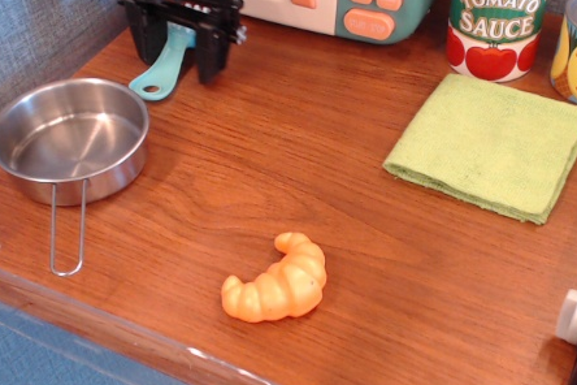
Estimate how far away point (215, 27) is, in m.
0.531
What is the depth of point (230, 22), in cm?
53.5
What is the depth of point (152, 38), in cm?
57.8
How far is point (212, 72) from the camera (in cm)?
55.8
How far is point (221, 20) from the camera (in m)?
0.534
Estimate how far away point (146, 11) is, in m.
0.556
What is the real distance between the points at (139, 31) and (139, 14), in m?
0.014
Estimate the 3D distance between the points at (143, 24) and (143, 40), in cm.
1.3
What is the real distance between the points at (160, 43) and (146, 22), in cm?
2.8
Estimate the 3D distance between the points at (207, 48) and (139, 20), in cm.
5.7
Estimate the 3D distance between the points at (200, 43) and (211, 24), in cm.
1.8
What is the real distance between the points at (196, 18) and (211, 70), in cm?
3.7
